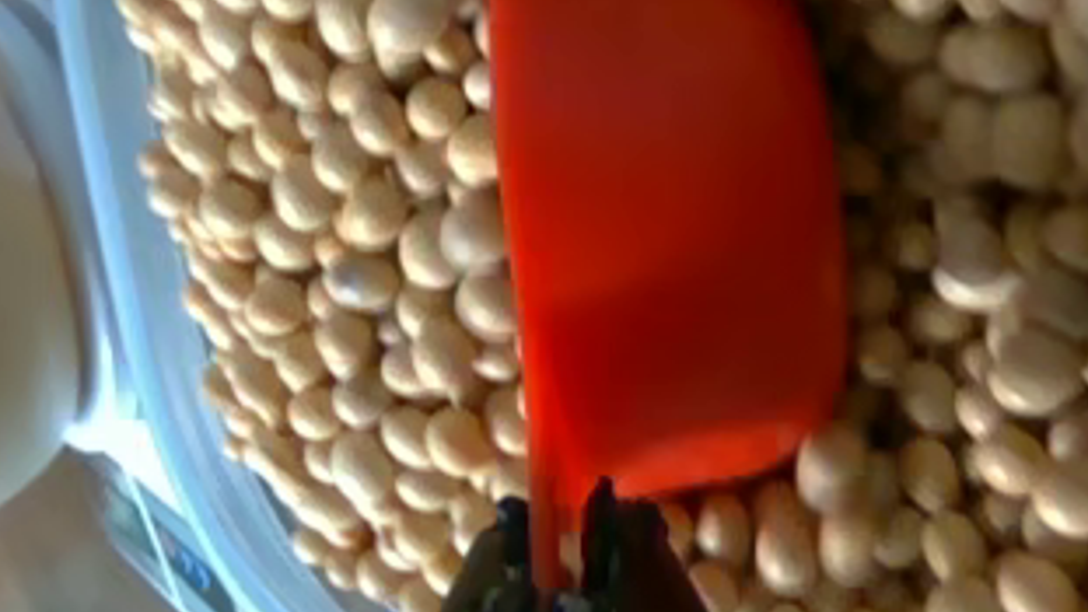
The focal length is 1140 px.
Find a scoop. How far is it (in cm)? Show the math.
Position in the image: (659, 120)
Endpoints: (512, 258), (840, 228)
Apparent span = sqrt((840 - 512)^2 + (258 - 228)^2) = 329 px
Real span: about 2.7 cm
Distance = focal length * real span / apparent span = 1140 * 2.7 / 329 = 9.4 cm
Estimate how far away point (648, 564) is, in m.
0.083
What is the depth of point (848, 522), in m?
0.099
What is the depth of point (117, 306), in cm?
30.5
